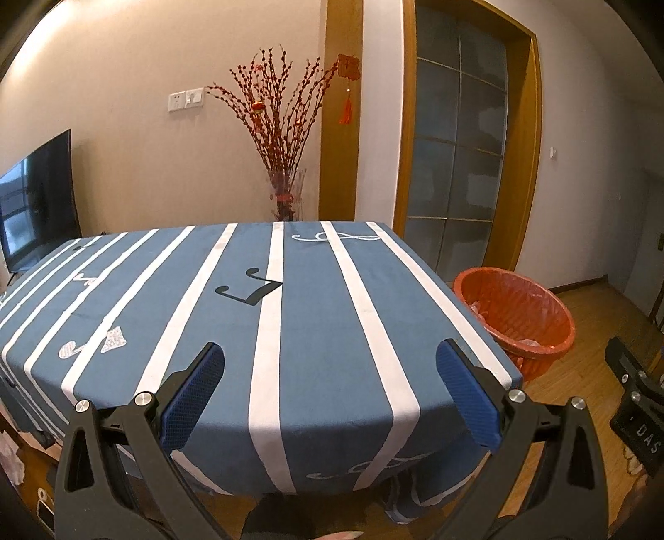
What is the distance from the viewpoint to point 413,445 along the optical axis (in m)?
0.237

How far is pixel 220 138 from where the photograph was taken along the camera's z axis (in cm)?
89.8

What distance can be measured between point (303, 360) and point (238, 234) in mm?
431

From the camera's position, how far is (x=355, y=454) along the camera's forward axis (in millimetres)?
220

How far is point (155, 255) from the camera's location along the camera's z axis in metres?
0.477

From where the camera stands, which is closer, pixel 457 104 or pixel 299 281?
pixel 299 281

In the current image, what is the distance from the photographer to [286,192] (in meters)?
0.754

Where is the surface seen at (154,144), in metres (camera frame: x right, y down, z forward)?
(-0.783, -0.556, 0.836)

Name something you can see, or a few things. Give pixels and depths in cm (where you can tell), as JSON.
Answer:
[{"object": "blue striped tablecloth", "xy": [307, 316], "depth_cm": 33.3}, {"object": "TV", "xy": [37, 208]}]

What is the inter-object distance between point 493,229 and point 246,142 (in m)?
1.714

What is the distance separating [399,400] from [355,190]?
0.981 m

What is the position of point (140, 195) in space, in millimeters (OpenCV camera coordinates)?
(-893, -349, 922)

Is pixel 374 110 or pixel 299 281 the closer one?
pixel 299 281

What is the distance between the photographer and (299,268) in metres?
0.457

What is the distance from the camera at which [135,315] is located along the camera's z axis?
293 millimetres

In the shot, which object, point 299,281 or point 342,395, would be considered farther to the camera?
point 299,281

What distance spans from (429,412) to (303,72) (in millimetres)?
1151

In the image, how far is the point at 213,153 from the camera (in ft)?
3.027
